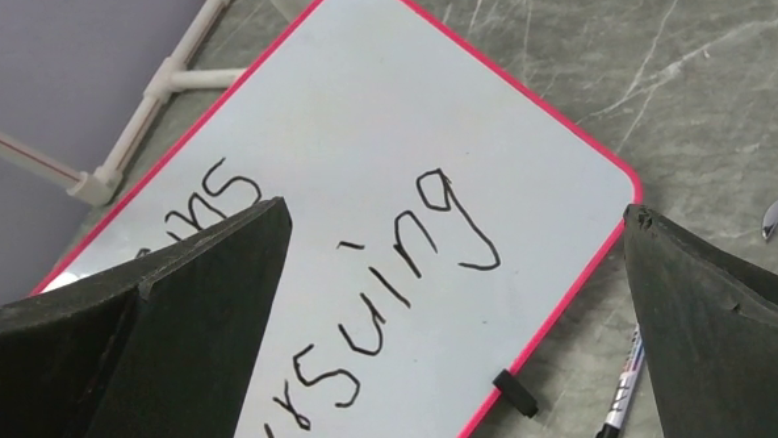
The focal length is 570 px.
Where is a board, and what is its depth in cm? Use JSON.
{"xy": [457, 197], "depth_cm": 42.1}
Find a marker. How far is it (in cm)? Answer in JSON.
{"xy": [617, 412], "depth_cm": 37.4}
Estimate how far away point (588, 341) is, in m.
0.413
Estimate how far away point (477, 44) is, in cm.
62.9
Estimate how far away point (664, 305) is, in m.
0.117
